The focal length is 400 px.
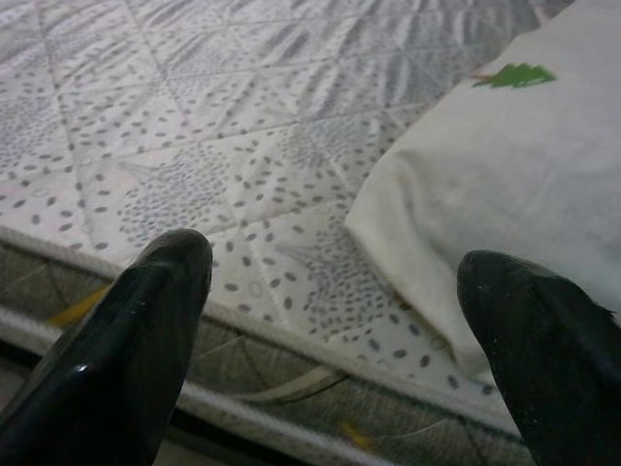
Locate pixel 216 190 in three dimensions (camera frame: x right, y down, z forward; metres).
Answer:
(-0.075, -0.032, 0.311)

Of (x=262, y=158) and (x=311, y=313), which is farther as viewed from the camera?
(x=262, y=158)

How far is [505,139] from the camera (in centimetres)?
22.6

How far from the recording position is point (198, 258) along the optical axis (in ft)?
0.304

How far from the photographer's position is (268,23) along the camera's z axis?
1.610 ft

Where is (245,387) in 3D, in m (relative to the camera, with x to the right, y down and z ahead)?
(-0.045, 0.103, 0.260)

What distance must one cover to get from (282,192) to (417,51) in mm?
307

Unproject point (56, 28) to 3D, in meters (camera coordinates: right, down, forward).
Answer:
(-0.278, -0.220, 0.428)

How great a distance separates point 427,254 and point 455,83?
299 millimetres

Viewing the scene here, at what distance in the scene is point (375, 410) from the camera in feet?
0.794

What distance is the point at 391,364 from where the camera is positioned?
24.5 centimetres

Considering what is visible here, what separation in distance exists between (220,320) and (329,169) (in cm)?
16.1

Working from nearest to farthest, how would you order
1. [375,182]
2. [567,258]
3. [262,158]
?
1. [567,258]
2. [375,182]
3. [262,158]

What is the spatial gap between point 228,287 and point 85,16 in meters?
0.398

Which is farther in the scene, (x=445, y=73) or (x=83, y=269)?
(x=445, y=73)

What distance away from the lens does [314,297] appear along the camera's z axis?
26.5 centimetres

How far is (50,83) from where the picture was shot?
367 mm

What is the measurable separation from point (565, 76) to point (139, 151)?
0.313 meters

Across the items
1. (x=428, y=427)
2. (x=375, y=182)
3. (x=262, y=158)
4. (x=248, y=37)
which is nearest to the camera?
(x=428, y=427)

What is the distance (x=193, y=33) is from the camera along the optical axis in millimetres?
456

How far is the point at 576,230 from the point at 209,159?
26.5cm

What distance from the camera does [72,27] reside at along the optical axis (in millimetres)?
432

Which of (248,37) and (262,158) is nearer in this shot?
(262,158)
